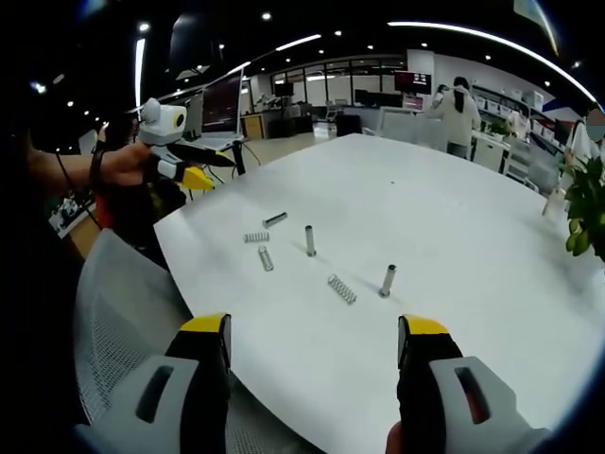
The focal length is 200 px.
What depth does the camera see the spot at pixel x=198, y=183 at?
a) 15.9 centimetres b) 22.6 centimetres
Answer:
b
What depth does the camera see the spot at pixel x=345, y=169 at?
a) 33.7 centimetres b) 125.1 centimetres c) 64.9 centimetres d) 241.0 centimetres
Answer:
c
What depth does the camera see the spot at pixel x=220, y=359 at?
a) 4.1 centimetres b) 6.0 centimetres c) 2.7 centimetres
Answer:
b
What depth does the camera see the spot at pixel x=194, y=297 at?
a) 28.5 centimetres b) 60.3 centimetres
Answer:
a
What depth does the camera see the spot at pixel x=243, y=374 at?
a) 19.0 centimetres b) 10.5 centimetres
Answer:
a
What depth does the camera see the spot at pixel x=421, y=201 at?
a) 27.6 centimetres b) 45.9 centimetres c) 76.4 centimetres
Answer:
b
